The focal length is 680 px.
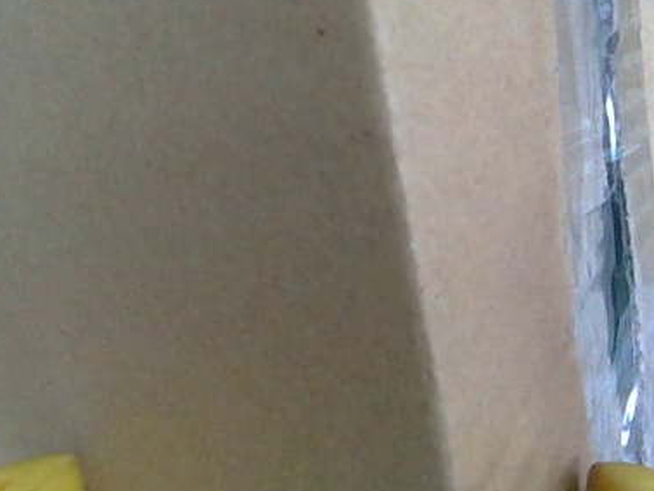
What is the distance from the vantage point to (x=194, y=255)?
2.64 inches

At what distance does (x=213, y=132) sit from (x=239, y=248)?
11mm

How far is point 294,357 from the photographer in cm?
6.4

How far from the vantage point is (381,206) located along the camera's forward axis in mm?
55

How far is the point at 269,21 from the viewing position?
5.5cm

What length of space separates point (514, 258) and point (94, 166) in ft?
0.148

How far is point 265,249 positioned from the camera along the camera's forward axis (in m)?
0.062

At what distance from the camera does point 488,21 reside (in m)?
0.068

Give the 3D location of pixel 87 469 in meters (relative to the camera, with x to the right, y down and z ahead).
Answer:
(-0.031, 0.029, 0.088)

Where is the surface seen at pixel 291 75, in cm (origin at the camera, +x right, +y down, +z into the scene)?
(-0.3, -1.4, 5.6)

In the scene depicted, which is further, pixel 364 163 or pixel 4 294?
pixel 4 294

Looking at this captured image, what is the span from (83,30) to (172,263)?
24 mm

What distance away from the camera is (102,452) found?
0.085 meters

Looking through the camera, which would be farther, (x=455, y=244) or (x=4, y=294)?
(x=4, y=294)

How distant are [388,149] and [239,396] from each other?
0.102 feet

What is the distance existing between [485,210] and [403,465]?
1.00 inches

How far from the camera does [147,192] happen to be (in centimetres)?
6.8

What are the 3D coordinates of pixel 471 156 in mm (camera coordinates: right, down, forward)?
(14, -8, 64)

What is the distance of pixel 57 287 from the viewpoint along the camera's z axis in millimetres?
81

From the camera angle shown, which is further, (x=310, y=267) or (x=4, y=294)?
(x=4, y=294)
